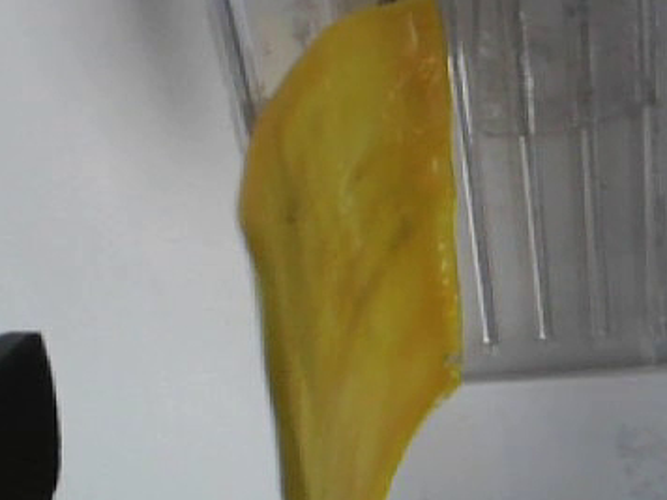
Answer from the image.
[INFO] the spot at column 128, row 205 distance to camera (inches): 7.2
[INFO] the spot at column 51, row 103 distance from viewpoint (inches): 6.9
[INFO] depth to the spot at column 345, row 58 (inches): 5.6
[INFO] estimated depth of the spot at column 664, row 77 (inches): 6.2
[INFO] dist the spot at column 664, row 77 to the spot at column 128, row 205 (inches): 4.1
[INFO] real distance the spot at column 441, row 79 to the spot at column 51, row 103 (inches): 2.9
